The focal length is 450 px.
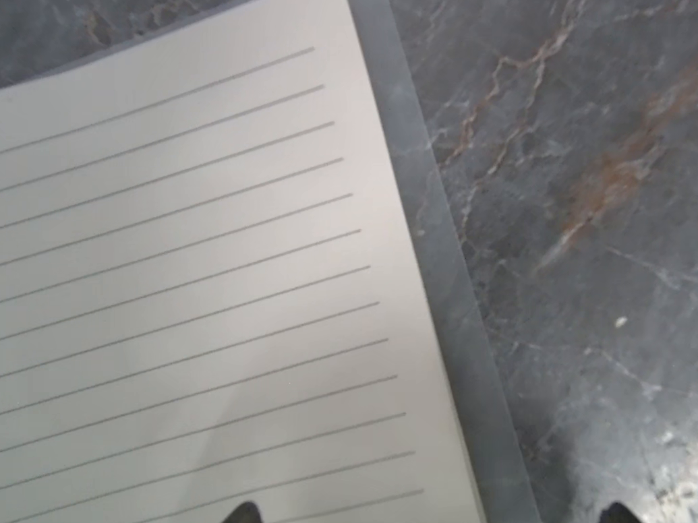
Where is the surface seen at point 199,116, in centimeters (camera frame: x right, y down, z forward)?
(-3.4, -3.3, 11.8)

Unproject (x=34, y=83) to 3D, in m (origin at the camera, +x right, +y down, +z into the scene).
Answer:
(-0.075, -0.041, 0.128)

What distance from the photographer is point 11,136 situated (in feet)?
0.424

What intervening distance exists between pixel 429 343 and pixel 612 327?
4.3 cm

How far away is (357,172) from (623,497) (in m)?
0.094

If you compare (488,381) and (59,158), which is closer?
(488,381)

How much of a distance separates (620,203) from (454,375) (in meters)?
0.054

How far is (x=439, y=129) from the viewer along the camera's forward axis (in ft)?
0.345

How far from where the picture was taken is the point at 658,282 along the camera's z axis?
93 mm

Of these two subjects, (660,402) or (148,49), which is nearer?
(660,402)

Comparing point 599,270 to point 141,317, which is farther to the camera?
point 141,317

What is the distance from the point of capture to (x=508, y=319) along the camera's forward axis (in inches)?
4.00

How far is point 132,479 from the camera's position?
12.3 centimetres

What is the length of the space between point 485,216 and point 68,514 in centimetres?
12.4

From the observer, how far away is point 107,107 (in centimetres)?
12.3

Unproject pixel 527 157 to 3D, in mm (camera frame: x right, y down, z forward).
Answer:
(42, -23, 100)

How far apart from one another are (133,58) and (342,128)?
5.4 cm

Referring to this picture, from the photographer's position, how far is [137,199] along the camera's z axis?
122 millimetres

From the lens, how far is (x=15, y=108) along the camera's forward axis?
129 millimetres

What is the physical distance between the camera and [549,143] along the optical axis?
3.90 inches

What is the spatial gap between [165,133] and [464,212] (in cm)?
7.4
